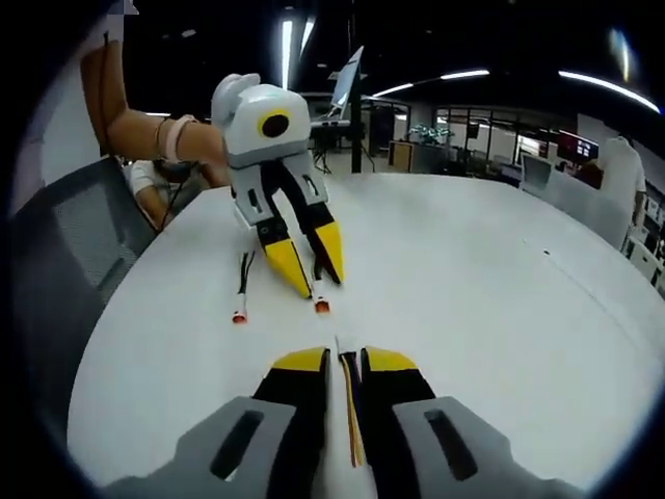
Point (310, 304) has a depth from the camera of 16.6 cm.
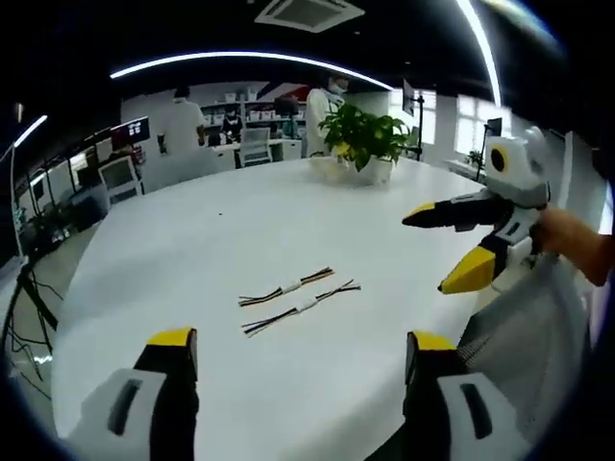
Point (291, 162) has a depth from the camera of 117.1 cm.
